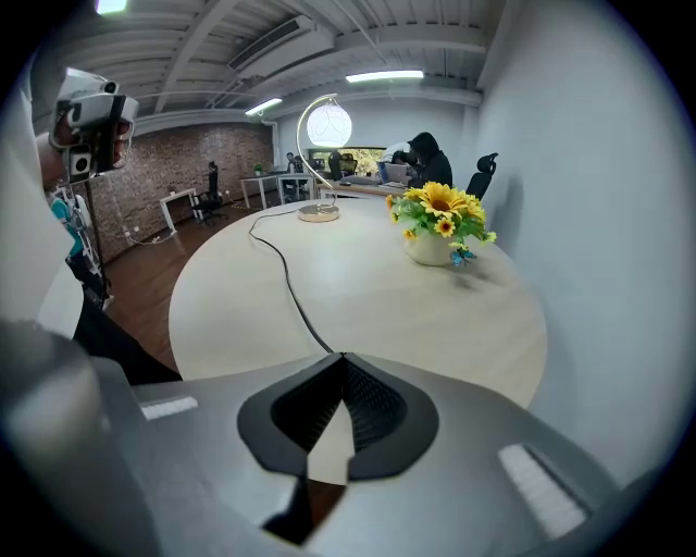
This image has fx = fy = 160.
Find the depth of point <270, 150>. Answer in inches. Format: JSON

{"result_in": 166.9}

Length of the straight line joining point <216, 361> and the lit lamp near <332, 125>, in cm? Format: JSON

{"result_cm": 57.6}

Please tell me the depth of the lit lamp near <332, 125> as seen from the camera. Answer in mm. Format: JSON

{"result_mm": 363}

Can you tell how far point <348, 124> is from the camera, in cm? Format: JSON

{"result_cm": 38.0}

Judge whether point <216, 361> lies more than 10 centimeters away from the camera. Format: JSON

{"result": true}

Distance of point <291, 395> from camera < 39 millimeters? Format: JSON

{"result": false}

